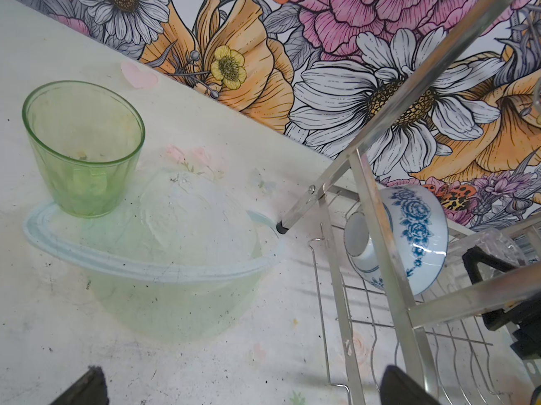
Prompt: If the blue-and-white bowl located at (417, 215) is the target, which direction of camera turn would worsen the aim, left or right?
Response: Left.

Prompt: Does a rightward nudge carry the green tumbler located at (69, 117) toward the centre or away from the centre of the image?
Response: Toward the centre.

